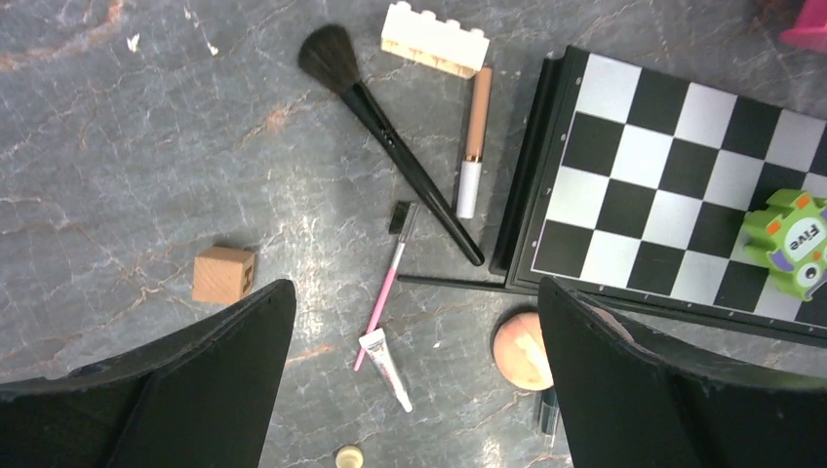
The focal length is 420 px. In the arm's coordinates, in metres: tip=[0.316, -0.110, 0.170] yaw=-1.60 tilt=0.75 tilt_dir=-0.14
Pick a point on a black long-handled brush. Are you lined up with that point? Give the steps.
Black long-handled brush: at (329, 63)
Going straight down, the gripper lands at: (394, 231)
Gap right in the image ≈ -0.040 m
Gap up in the image ≈ 0.109 m
Image right, in the arm's axes = (cos(yaw), sin(yaw)) = (cos(-1.60), sin(-1.60)) = (-0.029, -1.000)
Image up, in the arm's axes = (-sin(yaw), cos(yaw)) = (1.000, -0.029)
Move = gap right × image right + gap up × image up = -0.040 × (-0.029, -1.000) + 0.109 × (1.000, -0.029) = (0.110, 0.037) m
Target = tip + move = (0.316, -0.110) + (0.110, 0.037) = (0.426, -0.073) m
Length of the move = √(0.110² + 0.037²) = 0.116 m
Lined up (within 0.02 m)? 0.116 ≥ 0.02, so no
